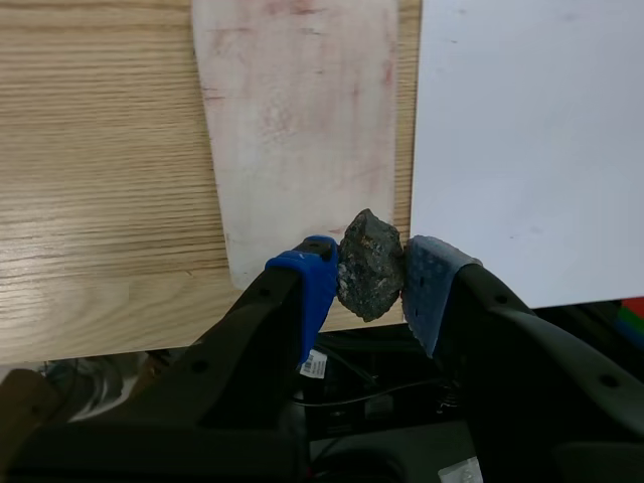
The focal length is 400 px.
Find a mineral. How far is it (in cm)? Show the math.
Position in the image: (369, 262)
Endpoints: (370, 210), (370, 321)
Apparent span = 321 - 210 = 111 px
Real span ≈ 3.8 cm
Depth = focal length · real span / apparent span = 400 · 3.8 / 111 = 13.7 cm
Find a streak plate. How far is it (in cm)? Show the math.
Position in the image: (303, 132)
Endpoints: (210, 144), (394, 144)
Apparent span = 394 - 210 = 184 px
Real span ≈ 6.0 cm
Depth = focal length · real span / apparent span = 400 · 6.0 / 184 = 13.0 cm
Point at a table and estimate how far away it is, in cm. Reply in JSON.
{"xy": [102, 151], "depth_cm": 13.0}
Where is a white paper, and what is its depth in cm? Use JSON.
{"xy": [523, 132], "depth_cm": 15.1}
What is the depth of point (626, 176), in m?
0.17
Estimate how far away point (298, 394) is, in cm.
40.6
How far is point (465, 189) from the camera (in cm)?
15.7
